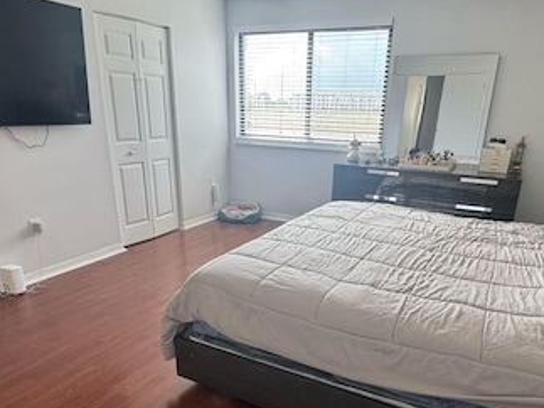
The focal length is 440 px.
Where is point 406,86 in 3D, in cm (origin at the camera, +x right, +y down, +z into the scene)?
(131, -108, 442)

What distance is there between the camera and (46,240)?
3.58 meters

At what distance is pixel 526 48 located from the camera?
12.7 feet

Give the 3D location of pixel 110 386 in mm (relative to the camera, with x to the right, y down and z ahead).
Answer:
(-811, 929, 2125)

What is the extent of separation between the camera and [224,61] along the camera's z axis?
542 centimetres

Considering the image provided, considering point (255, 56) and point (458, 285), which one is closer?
point (458, 285)

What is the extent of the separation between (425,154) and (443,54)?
0.88m

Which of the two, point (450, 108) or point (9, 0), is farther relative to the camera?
point (450, 108)

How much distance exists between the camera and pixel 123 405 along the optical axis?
78.0 inches

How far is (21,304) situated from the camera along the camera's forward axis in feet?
10.1

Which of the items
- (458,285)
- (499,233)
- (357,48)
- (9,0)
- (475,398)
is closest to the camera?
(475,398)

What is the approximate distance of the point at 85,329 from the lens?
107 inches

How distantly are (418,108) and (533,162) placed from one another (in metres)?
1.15

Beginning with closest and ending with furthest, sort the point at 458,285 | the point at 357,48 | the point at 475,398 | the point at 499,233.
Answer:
the point at 475,398
the point at 458,285
the point at 499,233
the point at 357,48

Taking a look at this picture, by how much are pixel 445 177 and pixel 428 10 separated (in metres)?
1.52

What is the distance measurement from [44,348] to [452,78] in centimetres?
395

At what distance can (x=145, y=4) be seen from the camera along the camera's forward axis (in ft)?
14.2

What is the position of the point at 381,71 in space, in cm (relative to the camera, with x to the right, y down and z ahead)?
(111, -126, 460)

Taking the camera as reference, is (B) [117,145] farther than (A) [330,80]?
No

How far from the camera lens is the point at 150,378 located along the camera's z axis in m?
2.19

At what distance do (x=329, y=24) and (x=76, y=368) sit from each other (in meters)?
3.95

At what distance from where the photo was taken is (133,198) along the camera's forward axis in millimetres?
4384

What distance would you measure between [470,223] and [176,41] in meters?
3.35
